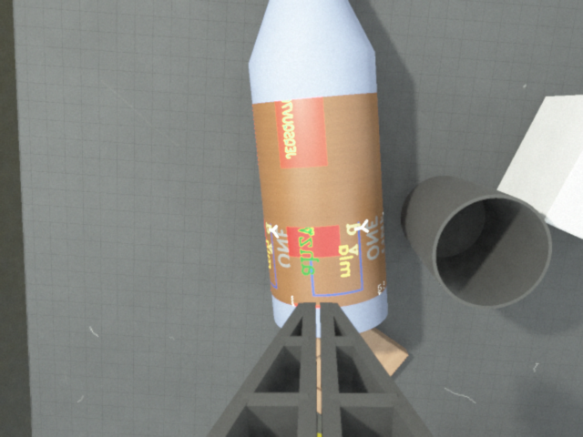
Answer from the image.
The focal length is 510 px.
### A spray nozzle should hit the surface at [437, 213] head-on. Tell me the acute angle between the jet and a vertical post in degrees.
90

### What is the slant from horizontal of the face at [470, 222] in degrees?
0

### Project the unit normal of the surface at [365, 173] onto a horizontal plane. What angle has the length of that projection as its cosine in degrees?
48

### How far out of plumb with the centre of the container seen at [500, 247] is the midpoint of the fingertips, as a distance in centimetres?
7.9

